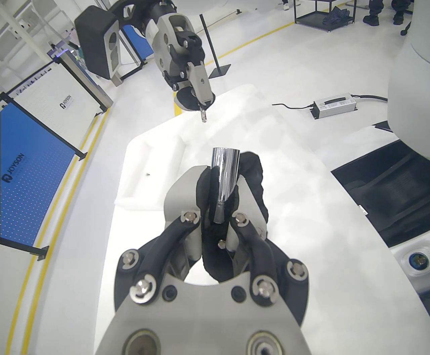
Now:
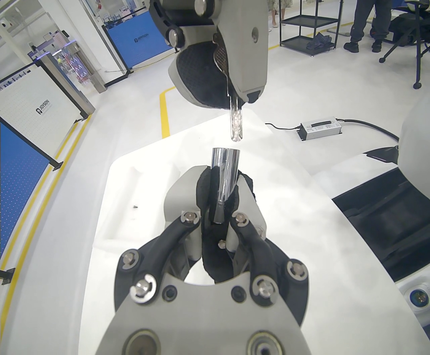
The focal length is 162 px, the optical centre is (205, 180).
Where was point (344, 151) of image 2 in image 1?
[358, 127]
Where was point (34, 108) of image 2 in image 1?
[57, 103]
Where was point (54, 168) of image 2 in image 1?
[80, 158]
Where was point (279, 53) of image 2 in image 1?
[294, 31]
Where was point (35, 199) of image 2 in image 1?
[64, 186]
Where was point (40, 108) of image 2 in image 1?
[64, 103]
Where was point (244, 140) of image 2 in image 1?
[243, 112]
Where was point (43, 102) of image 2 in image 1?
[66, 97]
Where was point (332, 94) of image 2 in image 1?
[349, 70]
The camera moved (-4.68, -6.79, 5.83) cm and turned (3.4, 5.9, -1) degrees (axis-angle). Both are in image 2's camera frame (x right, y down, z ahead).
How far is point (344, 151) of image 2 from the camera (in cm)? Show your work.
In image 1: (358, 127)
Lens distortion: too large to triangulate
Depth by eye ≈ 107.1 cm
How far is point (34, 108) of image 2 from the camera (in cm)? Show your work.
In image 1: (57, 103)
Lens distortion: too large to triangulate
Depth by eye ≈ 212.3 cm
